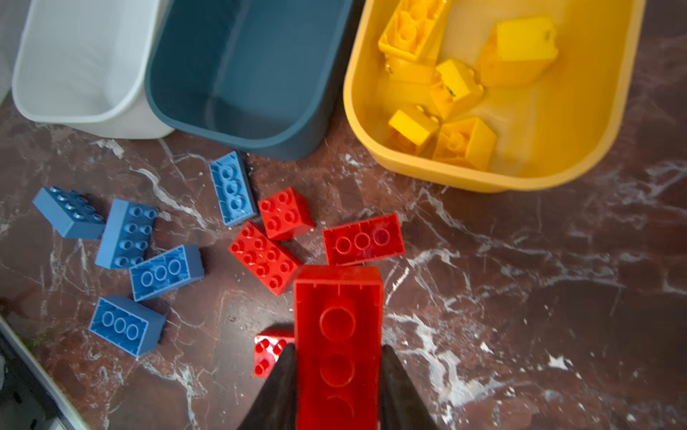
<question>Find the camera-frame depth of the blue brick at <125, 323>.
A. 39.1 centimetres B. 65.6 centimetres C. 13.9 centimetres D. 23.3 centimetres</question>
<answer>D</answer>
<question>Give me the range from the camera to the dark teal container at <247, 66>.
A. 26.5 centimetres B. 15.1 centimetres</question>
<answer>A</answer>
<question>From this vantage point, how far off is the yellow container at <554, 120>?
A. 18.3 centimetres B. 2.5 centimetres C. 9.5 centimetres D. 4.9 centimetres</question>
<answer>A</answer>
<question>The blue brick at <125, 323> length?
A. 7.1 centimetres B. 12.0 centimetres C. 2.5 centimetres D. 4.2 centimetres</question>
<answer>A</answer>
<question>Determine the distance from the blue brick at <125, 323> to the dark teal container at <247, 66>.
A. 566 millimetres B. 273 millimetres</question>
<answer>B</answer>
